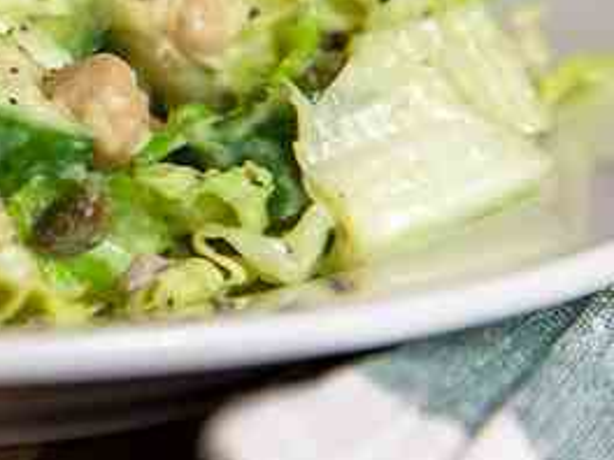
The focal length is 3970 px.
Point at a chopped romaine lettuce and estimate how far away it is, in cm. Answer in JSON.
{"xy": [415, 140], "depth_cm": 56.6}
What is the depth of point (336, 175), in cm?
55.9
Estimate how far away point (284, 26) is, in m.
0.594
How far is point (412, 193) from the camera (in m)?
0.558
